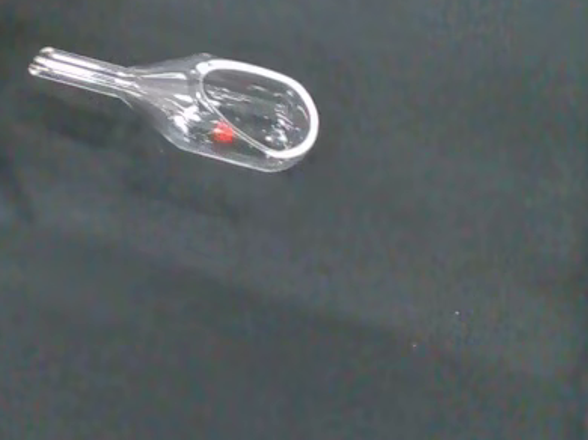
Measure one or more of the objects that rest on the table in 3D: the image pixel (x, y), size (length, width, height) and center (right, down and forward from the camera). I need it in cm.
clear glass scoop: [251, 116]; [10.6, 3.1, 2.9]; [-4.4, -4.5, 32.8] cm

